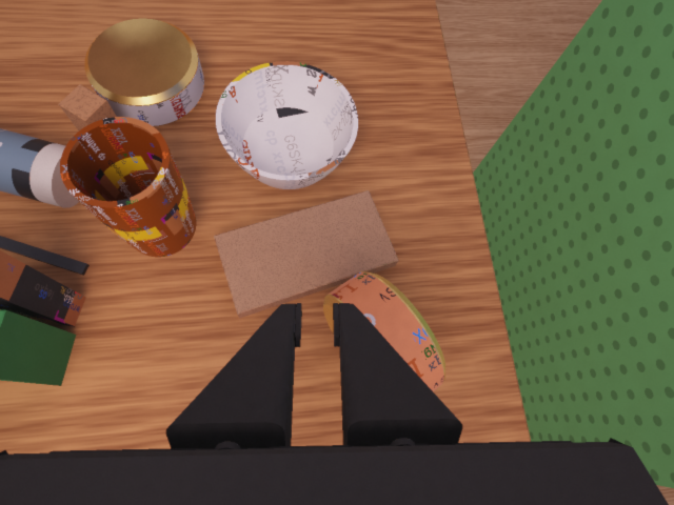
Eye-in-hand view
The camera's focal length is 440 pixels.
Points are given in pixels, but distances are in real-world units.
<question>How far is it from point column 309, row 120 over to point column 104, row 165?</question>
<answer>164mm</answer>
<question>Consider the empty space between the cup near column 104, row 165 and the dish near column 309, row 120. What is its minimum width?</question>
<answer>37mm</answer>
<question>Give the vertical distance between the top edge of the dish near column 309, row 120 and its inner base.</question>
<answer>36mm</answer>
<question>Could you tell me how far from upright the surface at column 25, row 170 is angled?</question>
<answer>61 degrees</answer>
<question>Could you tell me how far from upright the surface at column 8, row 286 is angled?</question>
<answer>0 degrees</answer>
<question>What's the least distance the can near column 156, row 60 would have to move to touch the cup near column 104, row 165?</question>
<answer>58mm</answer>
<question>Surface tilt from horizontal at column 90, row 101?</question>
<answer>0 degrees</answer>
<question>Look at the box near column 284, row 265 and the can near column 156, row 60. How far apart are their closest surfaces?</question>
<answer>111mm</answer>
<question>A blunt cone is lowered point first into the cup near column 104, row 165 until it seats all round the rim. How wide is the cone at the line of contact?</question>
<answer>51mm</answer>
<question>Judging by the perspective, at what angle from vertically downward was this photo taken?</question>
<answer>20 degrees</answer>
